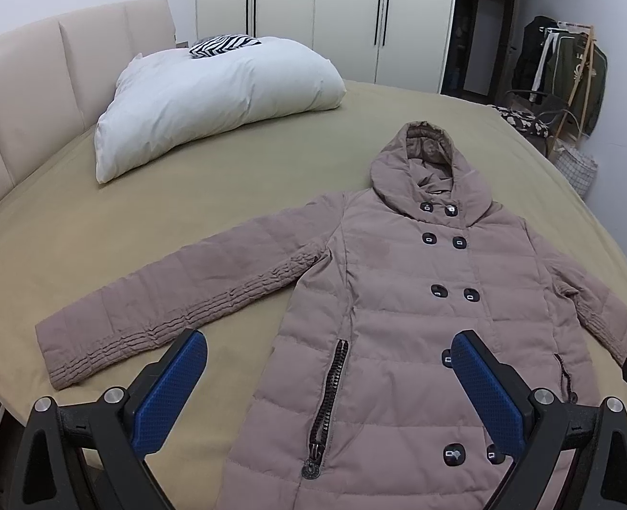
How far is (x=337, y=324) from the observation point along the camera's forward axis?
1.078 feet

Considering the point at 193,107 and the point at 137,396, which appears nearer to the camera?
the point at 137,396

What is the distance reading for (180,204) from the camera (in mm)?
544

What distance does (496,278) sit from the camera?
15.11 inches

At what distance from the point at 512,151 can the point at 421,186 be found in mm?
590

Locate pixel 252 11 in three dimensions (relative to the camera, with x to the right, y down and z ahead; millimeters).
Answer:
(-466, -1725, 1554)

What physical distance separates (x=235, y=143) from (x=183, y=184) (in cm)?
21.6

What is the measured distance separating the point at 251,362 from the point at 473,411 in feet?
0.80

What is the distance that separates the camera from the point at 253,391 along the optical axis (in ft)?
0.94

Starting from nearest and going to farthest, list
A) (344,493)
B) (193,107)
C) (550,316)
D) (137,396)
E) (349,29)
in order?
(137,396) < (344,493) < (550,316) < (193,107) < (349,29)

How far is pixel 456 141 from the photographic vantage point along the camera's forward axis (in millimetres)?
818

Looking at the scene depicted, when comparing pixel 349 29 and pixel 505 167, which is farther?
pixel 349 29

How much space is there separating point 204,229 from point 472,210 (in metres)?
0.48

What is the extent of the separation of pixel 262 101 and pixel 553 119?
1975 mm

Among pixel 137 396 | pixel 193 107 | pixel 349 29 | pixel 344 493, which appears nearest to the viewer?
pixel 137 396

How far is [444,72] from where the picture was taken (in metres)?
1.69

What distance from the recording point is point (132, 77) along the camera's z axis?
33.86 inches

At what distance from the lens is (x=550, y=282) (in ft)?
1.20

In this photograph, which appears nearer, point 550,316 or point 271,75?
point 550,316

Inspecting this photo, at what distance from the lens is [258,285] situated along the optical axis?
0.37 metres

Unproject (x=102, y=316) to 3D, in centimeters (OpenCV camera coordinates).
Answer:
(-28.8, 8.4, 32.4)

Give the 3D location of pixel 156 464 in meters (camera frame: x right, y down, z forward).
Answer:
(-0.163, 0.213, 0.215)

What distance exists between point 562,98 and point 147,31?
268.8 centimetres
